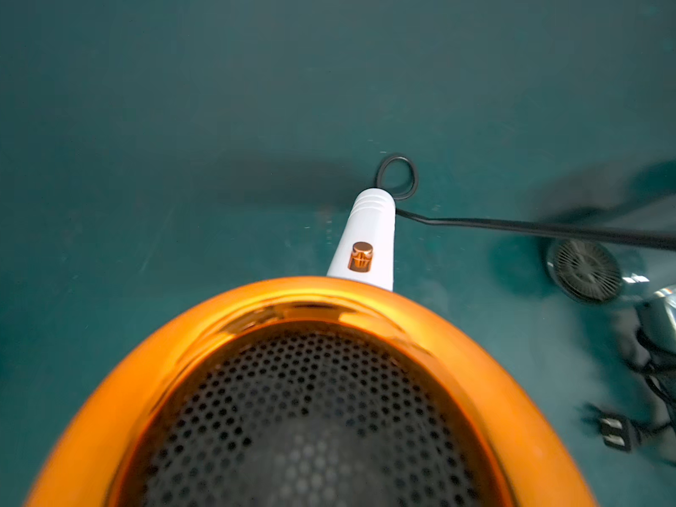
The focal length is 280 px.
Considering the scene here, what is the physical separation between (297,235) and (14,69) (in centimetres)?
27.7

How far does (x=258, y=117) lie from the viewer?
25.2 cm

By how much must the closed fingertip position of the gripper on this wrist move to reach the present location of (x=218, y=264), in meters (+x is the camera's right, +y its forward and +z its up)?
(-0.094, 0.142, 0.039)

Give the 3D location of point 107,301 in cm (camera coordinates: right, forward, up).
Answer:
(-19.1, 21.7, -3.7)

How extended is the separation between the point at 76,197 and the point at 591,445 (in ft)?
1.675

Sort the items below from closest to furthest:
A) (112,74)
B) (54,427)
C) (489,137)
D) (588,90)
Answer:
(54,427)
(112,74)
(489,137)
(588,90)

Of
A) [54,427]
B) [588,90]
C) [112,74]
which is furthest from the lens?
[588,90]

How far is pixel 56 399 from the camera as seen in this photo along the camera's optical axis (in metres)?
0.206

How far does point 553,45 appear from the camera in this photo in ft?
1.056

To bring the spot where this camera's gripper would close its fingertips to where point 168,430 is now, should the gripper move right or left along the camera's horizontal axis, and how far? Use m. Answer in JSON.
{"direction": "left", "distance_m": 0.024}

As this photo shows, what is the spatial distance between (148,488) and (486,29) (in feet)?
1.344

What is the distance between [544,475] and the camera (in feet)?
0.179

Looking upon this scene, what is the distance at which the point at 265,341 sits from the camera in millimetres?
71

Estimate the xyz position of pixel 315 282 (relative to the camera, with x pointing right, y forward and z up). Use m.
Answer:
(-0.007, 0.080, -0.007)

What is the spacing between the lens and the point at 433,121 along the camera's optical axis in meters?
0.288

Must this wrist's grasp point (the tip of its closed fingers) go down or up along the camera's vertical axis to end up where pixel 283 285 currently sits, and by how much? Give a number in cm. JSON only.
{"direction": "up", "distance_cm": 3.9}

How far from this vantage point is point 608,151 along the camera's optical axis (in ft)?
1.071

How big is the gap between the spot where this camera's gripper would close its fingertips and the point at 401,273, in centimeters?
19.1

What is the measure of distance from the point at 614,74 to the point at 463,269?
0.267 m

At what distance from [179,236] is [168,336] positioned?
0.647ft

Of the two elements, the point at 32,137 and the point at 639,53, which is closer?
the point at 32,137

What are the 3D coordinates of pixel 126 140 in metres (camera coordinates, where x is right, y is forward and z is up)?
(-0.184, 0.226, 0.092)

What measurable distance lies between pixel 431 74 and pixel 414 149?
7.5 centimetres

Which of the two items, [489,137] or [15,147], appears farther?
[489,137]

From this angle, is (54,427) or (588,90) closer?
(54,427)

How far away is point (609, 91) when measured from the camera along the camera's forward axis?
0.332 metres

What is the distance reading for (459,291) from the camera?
0.929ft
